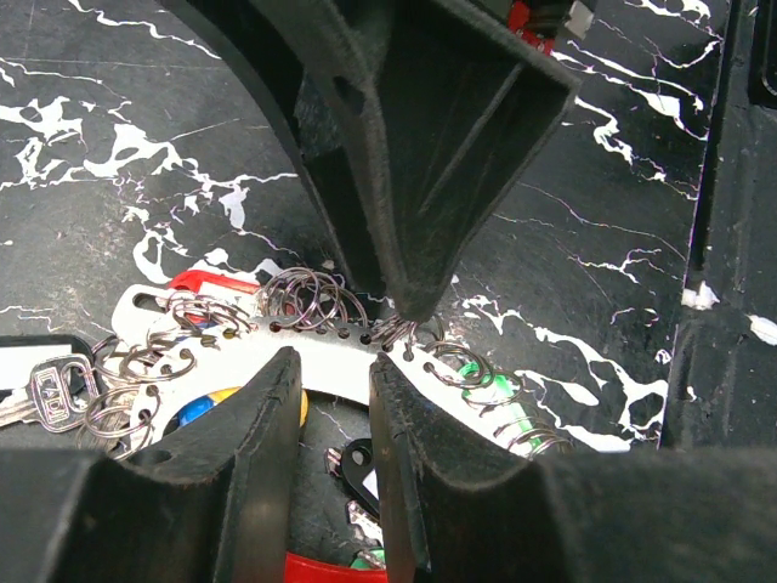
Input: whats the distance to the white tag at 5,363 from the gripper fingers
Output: 11.5 cm
